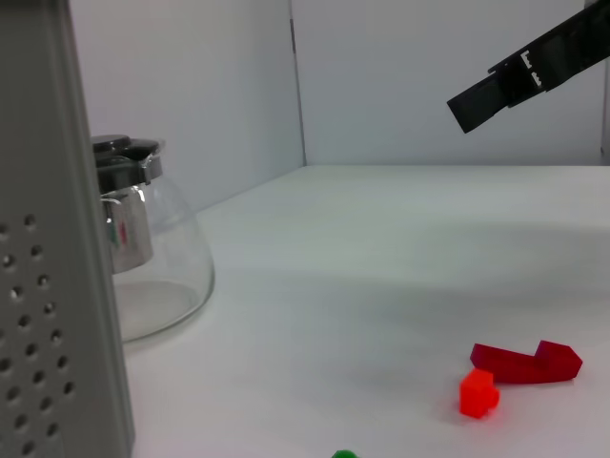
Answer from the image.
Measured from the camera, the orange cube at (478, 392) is 26 cm away.
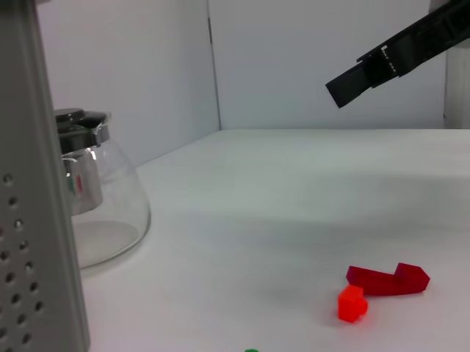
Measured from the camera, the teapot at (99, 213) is 36 cm away.
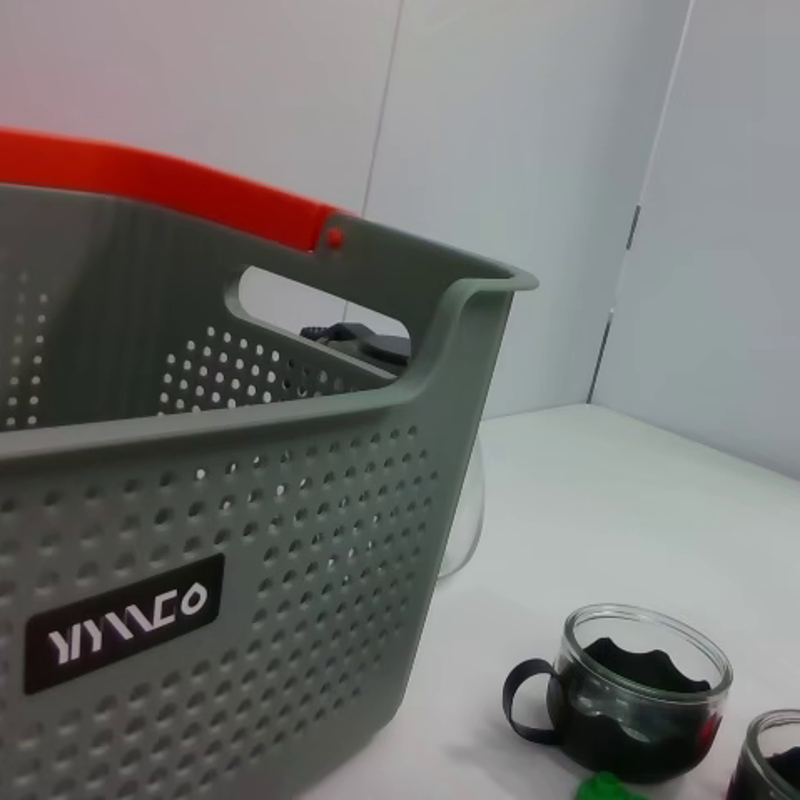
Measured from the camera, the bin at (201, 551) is 27 cm away.
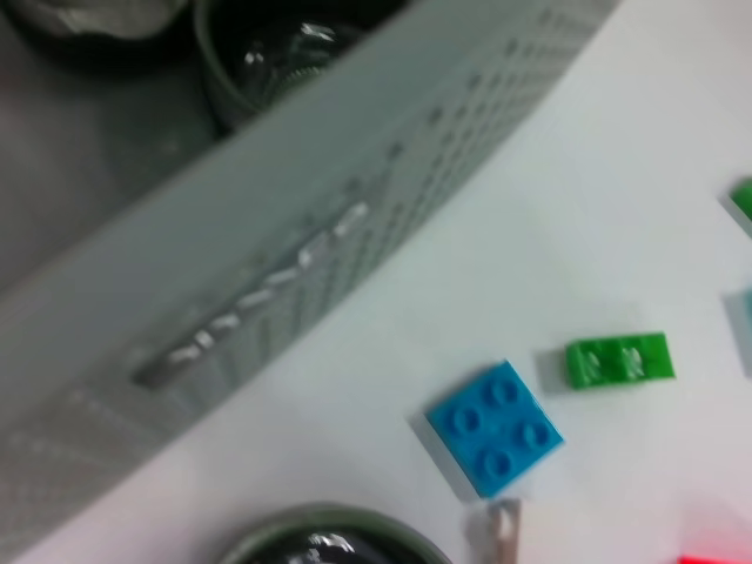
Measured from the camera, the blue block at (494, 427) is 23 cm away.
